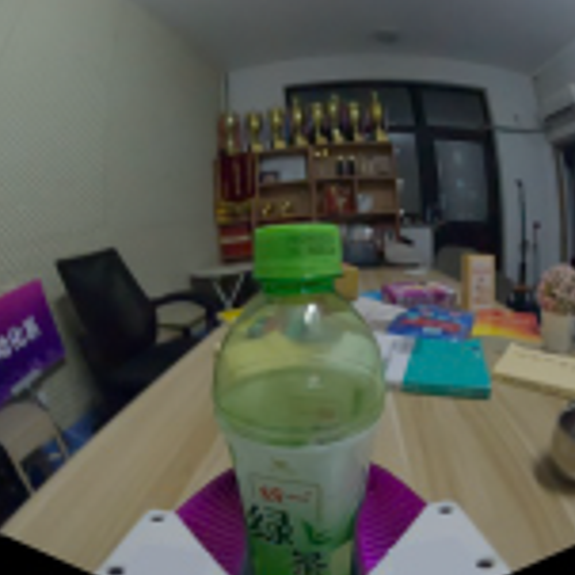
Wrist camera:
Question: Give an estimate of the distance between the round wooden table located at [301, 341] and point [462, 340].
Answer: I can't spot any round wooden table.

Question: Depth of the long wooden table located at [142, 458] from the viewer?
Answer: 0.31 m

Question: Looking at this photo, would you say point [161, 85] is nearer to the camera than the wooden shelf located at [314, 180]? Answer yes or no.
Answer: yes

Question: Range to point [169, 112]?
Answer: 2.32 m

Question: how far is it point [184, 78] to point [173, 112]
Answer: 0.44 m

